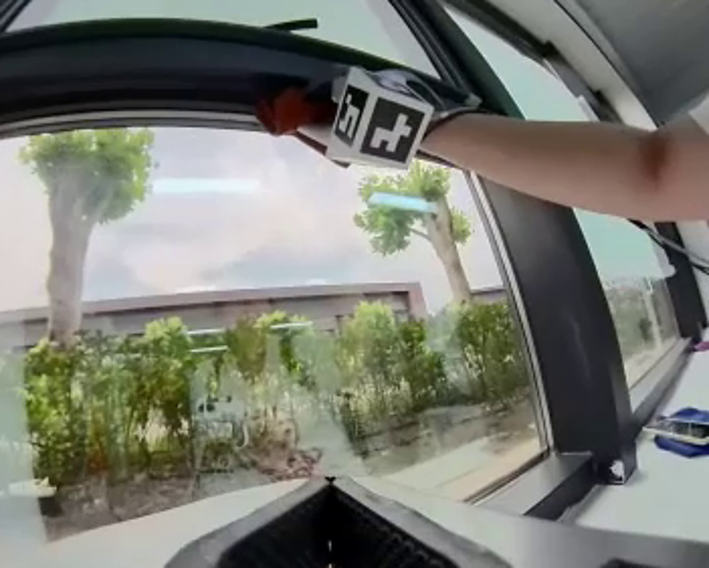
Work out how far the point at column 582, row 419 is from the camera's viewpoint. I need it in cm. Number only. 39.7
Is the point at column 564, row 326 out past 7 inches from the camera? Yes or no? Yes.
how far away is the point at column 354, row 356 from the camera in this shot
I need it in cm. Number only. 38.5
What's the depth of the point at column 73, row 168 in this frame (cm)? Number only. 29.2
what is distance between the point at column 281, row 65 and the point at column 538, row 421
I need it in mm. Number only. 682
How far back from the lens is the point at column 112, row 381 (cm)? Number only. 25.5
